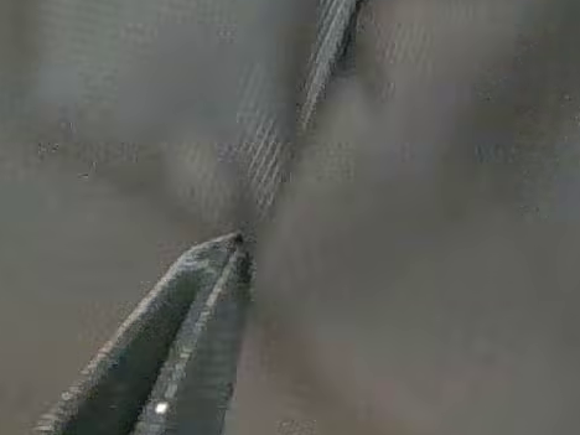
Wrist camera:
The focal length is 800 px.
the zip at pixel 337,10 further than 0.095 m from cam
yes
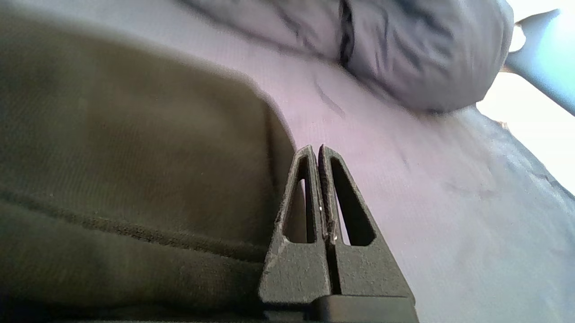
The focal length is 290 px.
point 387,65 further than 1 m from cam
no
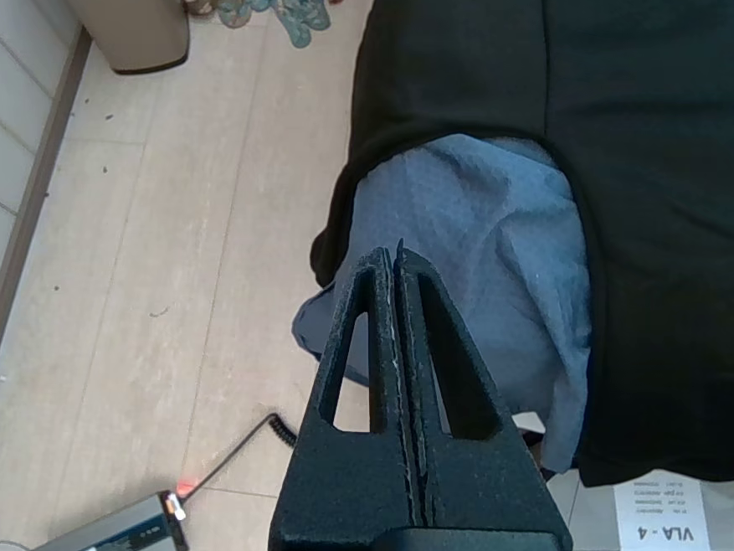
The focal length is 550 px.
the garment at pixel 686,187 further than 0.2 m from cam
yes
